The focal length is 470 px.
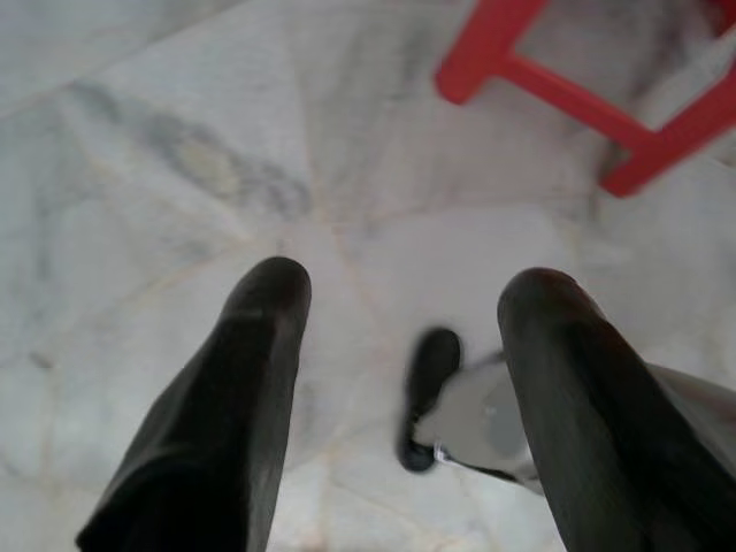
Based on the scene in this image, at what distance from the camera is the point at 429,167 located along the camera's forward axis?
0.675m

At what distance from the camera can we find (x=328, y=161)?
2.202 feet

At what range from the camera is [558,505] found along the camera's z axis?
0.077 m

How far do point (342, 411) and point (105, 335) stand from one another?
345mm

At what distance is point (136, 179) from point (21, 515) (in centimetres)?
48.1

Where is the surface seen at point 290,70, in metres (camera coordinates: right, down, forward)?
(-0.114, -0.300, 0.680)

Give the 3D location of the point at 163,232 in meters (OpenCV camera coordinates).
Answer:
(-0.288, -0.060, 0.656)

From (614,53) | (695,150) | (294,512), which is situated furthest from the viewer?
(614,53)

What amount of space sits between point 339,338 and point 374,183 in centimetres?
22.6

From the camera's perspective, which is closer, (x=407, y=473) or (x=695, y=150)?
(x=695, y=150)

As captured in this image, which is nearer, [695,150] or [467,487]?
[695,150]

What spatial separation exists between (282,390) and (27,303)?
0.733 meters

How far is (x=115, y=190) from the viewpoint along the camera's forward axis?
659 mm

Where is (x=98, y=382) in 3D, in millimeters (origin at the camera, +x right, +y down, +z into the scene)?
(-373, 147, 642)

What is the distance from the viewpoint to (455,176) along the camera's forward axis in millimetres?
676

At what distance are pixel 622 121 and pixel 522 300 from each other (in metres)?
0.566

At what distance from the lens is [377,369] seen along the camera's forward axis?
651 mm

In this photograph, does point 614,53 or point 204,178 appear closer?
point 204,178

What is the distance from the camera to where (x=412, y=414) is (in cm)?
64.0

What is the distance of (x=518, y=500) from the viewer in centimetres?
64.4

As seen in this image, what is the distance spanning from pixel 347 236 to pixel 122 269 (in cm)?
31.8

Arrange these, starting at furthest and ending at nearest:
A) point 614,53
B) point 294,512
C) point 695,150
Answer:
point 614,53
point 294,512
point 695,150

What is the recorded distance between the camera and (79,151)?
26.14 inches
